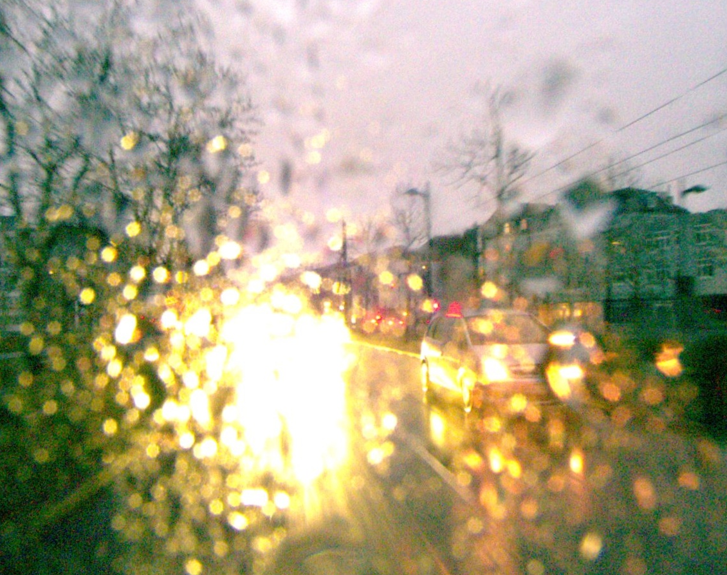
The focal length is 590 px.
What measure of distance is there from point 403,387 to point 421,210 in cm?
1428

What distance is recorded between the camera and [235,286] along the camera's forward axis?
49390 millimetres

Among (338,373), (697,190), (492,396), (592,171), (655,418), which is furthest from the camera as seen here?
(592,171)

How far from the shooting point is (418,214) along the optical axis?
90.8ft

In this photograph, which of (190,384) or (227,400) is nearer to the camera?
(227,400)

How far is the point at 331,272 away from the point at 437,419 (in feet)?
124

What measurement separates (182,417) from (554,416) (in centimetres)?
589

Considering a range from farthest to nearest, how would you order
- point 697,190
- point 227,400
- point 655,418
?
point 697,190 > point 227,400 > point 655,418

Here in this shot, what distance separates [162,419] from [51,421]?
1680 mm

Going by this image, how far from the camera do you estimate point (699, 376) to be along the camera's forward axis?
13905 millimetres

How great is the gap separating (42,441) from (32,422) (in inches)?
63.8

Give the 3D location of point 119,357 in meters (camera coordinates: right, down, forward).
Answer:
(-10.33, 2.91, 23.33)

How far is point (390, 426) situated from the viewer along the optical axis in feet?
28.7

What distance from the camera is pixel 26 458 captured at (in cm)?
606

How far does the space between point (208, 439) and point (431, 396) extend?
5.08 meters

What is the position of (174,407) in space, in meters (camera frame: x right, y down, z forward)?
(-3.28, 2.06, 9.60)

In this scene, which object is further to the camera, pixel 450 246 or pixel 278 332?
pixel 450 246

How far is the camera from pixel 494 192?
56.7 feet

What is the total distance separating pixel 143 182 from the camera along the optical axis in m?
10.8

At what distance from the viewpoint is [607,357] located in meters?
19.5

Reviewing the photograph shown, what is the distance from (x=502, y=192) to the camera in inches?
672

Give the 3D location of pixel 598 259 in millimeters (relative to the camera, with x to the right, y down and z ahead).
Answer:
(27025, -3092, 73665)

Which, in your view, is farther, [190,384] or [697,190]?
[697,190]
